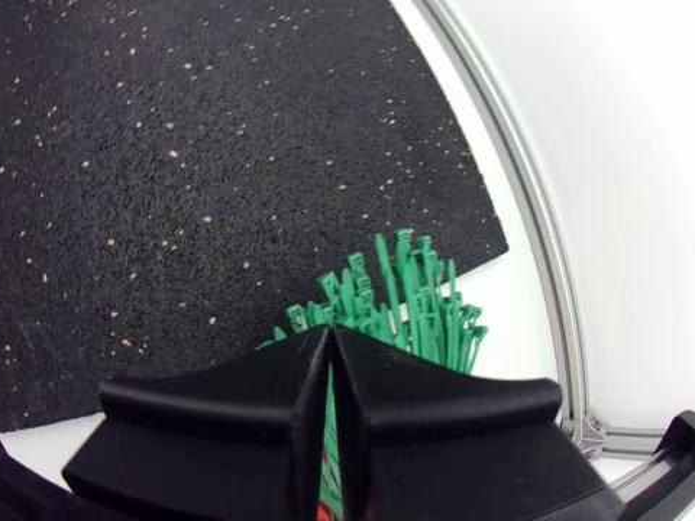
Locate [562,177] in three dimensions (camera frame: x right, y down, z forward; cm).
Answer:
(30.9, -11.4, 38.7)

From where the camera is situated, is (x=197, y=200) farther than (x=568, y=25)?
No

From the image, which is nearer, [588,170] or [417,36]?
[588,170]

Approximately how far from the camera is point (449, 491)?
31 mm

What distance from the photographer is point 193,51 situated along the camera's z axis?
0.230 meters

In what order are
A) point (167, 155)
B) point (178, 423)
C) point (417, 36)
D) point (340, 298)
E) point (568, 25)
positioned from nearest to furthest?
point (178, 423) < point (340, 298) < point (167, 155) < point (568, 25) < point (417, 36)

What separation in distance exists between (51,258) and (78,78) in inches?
6.16

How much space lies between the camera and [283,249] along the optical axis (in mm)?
241

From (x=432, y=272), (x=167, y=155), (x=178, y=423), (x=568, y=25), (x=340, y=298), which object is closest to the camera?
(x=178, y=423)

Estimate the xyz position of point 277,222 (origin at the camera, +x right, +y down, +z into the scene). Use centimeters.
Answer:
(-5.3, -2.9, 24.3)

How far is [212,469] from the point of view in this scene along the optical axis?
0.033 metres

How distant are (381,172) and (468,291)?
157mm

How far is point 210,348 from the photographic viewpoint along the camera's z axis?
0.205 m

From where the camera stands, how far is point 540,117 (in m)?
0.384

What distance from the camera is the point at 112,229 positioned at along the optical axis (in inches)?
7.27

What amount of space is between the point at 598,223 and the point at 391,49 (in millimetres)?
361

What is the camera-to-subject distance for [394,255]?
28.3 centimetres

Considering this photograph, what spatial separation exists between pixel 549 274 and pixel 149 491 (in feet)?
1.623

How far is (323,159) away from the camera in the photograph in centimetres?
27.1

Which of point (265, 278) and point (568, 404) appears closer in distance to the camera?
point (265, 278)

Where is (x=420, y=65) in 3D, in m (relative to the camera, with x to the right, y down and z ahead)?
(0.097, -0.248, 0.363)

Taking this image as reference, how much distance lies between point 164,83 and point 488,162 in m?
0.394

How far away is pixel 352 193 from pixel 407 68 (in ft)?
0.662
